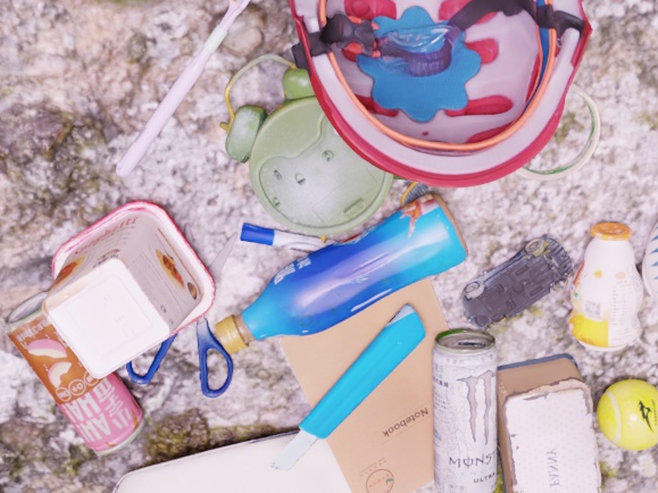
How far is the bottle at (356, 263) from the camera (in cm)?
87.3
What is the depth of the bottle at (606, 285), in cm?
91.3
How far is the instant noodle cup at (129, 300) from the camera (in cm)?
84.8
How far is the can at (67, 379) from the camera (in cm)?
91.7
